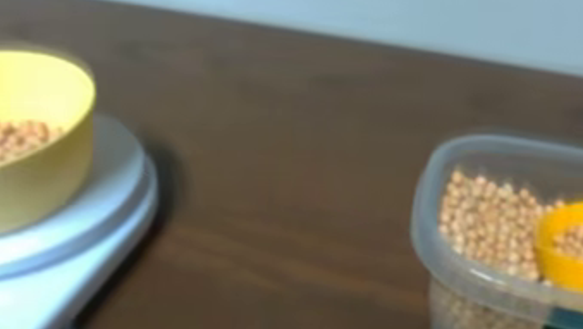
| depth reading for the surface at <40, 216> | 28 centimeters |
| lens-to-surface at <547, 257> distance | 24 centimeters |
| depth at the surface at <129, 26> | 61 centimeters |
| additional distance the surface at <0, 61> beyond the surface at <50, 260> | 5 centimeters |
| the surface at <141, 57> distance from viewpoint | 55 centimeters |
| the surface at <351, 92> range from camera | 49 centimeters |
